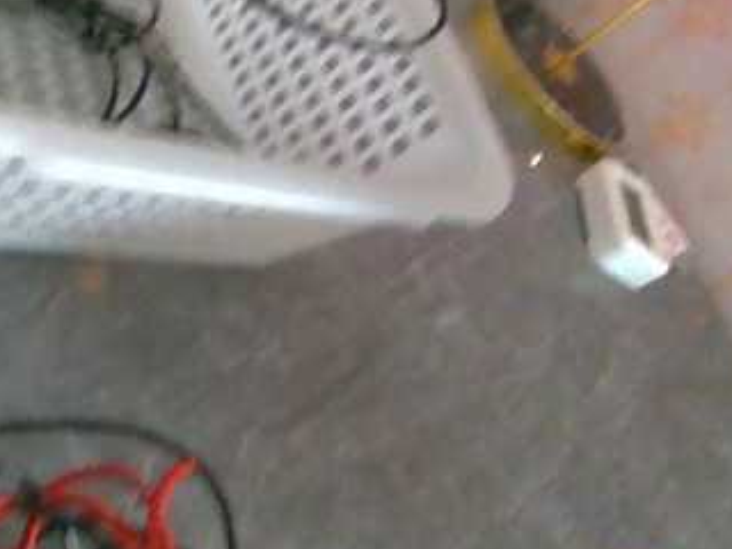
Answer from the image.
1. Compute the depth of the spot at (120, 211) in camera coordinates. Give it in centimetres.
26.7
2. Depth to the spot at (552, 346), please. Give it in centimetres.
52.5
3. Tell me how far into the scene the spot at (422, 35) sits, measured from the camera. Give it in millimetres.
367
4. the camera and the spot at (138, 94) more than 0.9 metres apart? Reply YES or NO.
NO
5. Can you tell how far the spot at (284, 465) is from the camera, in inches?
13.3
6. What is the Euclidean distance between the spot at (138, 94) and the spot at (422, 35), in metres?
0.118
